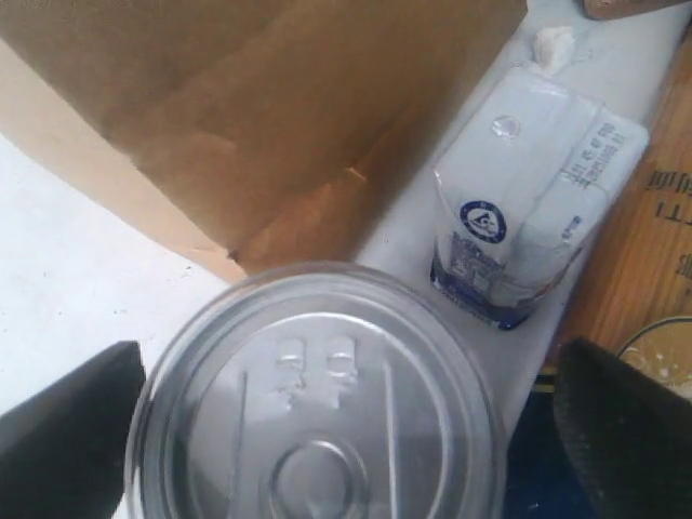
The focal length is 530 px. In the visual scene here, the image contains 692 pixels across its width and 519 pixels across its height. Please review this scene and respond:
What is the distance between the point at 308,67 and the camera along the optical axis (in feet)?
0.48

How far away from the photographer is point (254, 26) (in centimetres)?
12.3

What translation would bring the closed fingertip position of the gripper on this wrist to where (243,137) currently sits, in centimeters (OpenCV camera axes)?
(-2.8, -5.7, 1.9)

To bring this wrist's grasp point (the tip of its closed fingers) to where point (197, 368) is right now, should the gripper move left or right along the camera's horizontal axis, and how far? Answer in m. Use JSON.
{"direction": "left", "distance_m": 0.033}

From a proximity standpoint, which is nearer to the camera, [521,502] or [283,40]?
[283,40]

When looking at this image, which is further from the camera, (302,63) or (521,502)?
(521,502)

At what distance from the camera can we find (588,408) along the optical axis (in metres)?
0.10

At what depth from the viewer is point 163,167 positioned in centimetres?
12.3

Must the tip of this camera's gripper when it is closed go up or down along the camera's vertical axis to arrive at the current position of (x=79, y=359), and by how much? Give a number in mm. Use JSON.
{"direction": "down", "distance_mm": 28}

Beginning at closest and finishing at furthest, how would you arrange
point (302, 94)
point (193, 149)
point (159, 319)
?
point (193, 149), point (302, 94), point (159, 319)

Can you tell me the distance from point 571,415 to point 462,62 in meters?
0.17

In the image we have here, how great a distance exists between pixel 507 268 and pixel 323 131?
7.0 centimetres

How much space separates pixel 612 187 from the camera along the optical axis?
5.35 inches

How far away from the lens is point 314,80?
151mm

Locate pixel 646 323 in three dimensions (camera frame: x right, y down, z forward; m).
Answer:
(0.108, 0.032, 0.194)

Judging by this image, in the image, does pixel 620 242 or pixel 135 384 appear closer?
pixel 135 384

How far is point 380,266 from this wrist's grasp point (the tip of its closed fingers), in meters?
0.14

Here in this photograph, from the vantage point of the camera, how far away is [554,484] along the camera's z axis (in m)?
0.18

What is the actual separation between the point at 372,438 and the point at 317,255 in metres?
0.11

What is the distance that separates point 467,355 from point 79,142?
3.88 inches

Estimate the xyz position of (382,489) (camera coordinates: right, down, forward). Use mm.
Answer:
(7, 49, 104)

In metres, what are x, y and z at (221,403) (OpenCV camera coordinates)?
(-0.026, 0.035, 0.111)

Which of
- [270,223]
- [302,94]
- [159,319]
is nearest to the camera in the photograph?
[302,94]

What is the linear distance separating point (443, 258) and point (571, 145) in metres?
0.07

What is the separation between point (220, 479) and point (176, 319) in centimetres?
16.4

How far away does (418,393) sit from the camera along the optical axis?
110mm

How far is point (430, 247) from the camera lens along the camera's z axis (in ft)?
0.83
